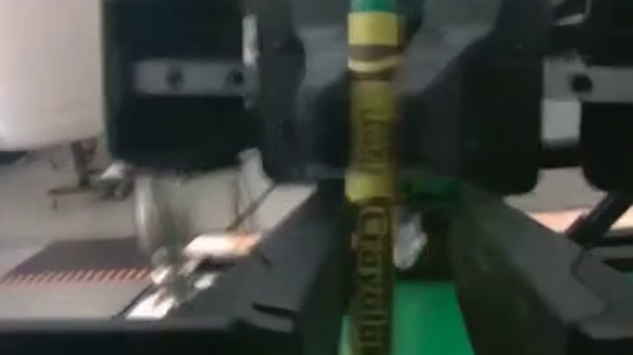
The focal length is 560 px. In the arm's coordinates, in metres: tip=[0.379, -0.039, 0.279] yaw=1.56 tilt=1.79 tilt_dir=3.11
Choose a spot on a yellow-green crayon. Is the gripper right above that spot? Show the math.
Yellow-green crayon: pixel (373, 14)
Where the gripper would land: (401, 204)
Gap right in the image ~ -0.002 m
Gap up in the image ~ -0.009 m (as if seen from straight overhead; perspective puts the point's pixel above the landing spot)
Image right, in the arm's axes = (cos(yaw), sin(yaw)) = (cos(1.56), sin(1.56)) = (0.011, 1.000)
Image up, in the arm's axes = (-sin(yaw), cos(yaw)) = (-1.000, 0.011)
Move = gap right * image right + gap up * image up = -0.002 * (0.011, 1.000) + (-0.009) * (-1.000, 0.011) = (0.009, -0.002) m
Goal = tip + move = (0.379, -0.039) + (0.009, -0.002) = (0.388, -0.041) m
Length of the move = sqrt(0.009**2 + (-0.002)**2) = 0.009 m
Lined up (within 0.02 m)? 0.009 < 0.02, so yes
